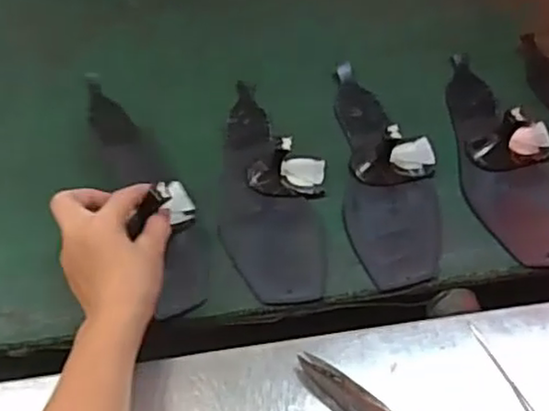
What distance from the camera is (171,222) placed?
1.898 ft

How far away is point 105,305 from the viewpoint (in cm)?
47.1

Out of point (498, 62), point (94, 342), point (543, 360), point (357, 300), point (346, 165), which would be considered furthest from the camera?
point (498, 62)

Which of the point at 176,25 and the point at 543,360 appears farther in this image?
the point at 176,25

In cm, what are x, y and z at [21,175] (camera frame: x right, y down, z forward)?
(-23.5, -2.8, 61.9)

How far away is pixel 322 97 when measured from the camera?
2.238 feet

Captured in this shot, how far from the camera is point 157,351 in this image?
20.18 inches

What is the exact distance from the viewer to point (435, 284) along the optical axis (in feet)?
1.85

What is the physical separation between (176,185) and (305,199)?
0.12 meters

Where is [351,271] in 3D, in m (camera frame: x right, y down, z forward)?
(0.065, 0.056, 0.569)

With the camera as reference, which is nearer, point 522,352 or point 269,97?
point 522,352

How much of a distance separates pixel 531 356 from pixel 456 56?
1.101 ft

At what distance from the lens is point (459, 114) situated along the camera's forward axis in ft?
2.21

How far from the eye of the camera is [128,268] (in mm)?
497

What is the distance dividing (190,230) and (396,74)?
277 mm

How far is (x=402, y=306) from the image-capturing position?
55.8 cm

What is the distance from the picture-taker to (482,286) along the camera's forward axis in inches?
22.25

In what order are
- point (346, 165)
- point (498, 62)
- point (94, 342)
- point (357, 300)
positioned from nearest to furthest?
point (94, 342), point (357, 300), point (346, 165), point (498, 62)

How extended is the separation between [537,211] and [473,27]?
0.789 ft

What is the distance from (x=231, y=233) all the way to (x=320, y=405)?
0.18 meters

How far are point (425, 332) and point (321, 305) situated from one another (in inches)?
3.41

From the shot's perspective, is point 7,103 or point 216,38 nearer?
point 7,103

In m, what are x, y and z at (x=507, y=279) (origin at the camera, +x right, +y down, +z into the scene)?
(0.194, 0.062, 0.560)
